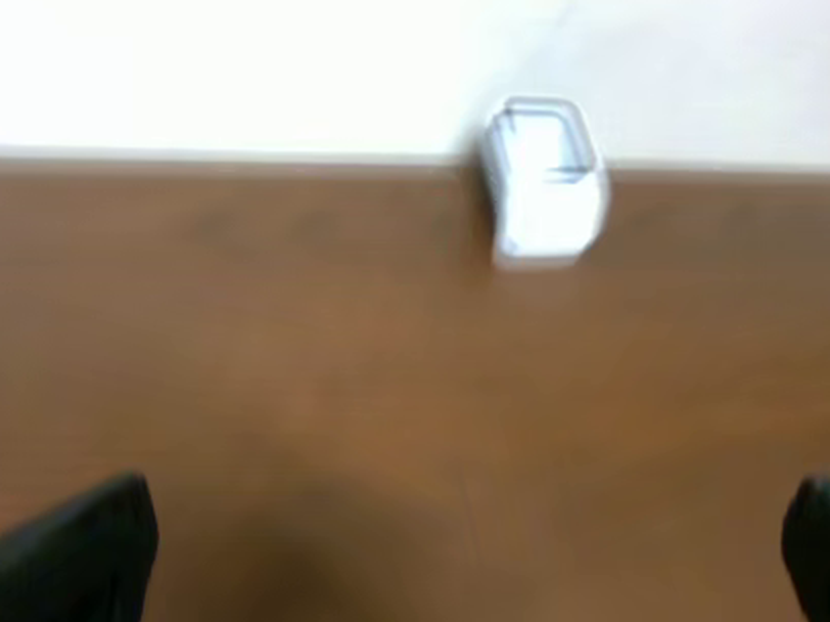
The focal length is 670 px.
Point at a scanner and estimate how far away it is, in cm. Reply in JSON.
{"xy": [542, 183], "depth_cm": 53.7}
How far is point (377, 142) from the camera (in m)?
0.64
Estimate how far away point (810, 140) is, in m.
0.77
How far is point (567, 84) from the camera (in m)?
0.65
